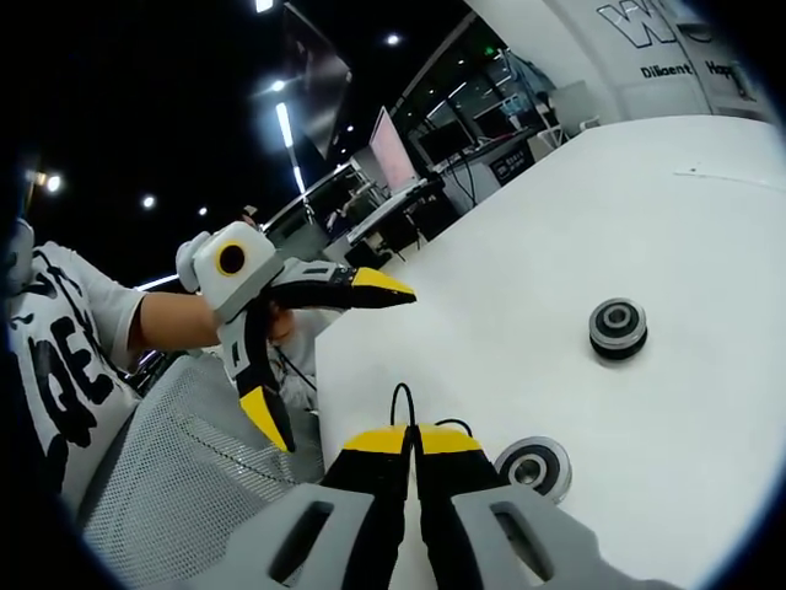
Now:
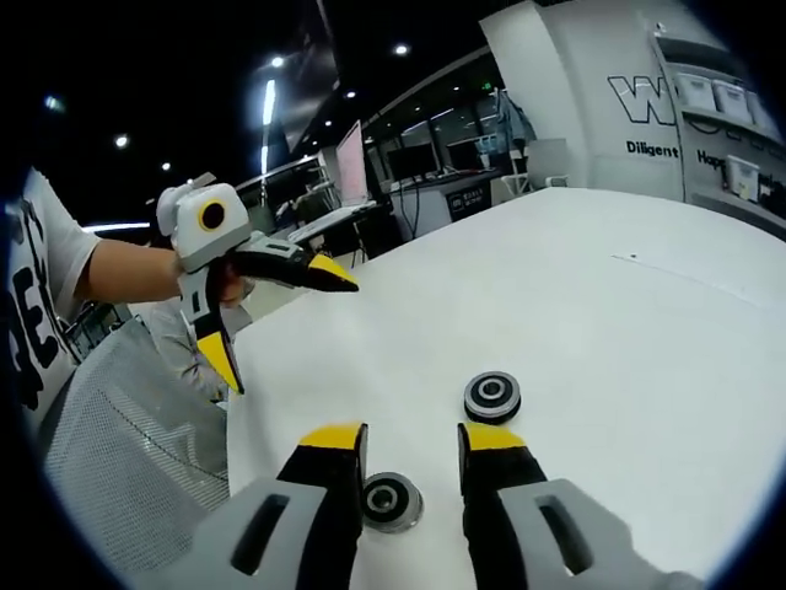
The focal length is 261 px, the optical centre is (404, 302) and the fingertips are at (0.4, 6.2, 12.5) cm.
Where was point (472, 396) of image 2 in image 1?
[598, 328]
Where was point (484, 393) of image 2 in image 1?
[611, 323]
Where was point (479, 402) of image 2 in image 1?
[607, 333]
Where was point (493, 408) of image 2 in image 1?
[622, 338]
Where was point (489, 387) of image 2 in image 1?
[614, 316]
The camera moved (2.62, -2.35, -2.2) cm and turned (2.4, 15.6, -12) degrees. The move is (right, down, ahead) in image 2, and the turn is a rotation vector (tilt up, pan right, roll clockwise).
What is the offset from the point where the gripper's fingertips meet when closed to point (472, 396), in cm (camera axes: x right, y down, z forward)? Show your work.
In image 1: (598, 328)
Lens distortion: too large to triangulate
Estimated depth ≈ 17.7 cm
Right of the camera ≈ 4.9 cm
Down from the camera ≈ 6.8 cm
Offset = (right, down, depth) - fingertips = (4.9, 6.8, 17.7) - (0.4, 6.2, 12.5) = (4.5, 0.6, 5.2) cm
Between the fingers? no
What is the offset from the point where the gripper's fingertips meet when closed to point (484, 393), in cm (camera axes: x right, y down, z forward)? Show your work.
In image 1: (611, 323)
Lens distortion: too large to triangulate
Estimated depth ≈ 17.1 cm
Right of the camera ≈ 5.6 cm
Down from the camera ≈ 6.5 cm
Offset = (right, down, depth) - fingertips = (5.6, 6.5, 17.1) - (0.4, 6.2, 12.5) = (5.2, 0.3, 4.6) cm
Between the fingers? no
